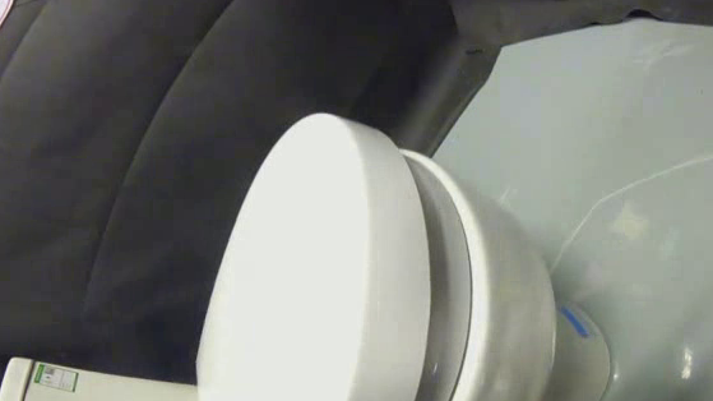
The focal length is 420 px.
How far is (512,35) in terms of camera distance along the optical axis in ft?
2.538

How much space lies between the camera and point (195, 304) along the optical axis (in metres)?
0.886

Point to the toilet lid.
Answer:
(315,302)

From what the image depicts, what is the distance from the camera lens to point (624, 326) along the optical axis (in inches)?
13.19

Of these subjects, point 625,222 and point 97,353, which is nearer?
point 625,222

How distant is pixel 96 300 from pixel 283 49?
709 millimetres

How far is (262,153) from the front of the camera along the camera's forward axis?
80.1 centimetres

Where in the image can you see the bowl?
[513, 314]

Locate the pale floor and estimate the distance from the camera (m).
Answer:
[704, 174], 0.330 m

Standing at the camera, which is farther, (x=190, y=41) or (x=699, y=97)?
(x=190, y=41)

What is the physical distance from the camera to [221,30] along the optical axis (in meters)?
0.673

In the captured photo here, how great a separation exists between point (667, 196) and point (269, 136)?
2.196 ft

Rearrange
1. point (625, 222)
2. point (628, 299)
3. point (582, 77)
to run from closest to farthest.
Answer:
point (628, 299)
point (625, 222)
point (582, 77)

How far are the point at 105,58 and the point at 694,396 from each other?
0.969 metres

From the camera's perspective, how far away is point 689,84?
39.1 centimetres

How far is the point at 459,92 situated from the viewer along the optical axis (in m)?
0.868

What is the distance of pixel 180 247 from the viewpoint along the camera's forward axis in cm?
81.7

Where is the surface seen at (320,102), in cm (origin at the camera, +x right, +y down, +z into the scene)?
(-7.3, -22.0, 80.0)

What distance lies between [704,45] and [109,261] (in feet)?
3.649

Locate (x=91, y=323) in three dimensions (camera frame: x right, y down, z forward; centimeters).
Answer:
(-62.7, 28.7, 79.0)
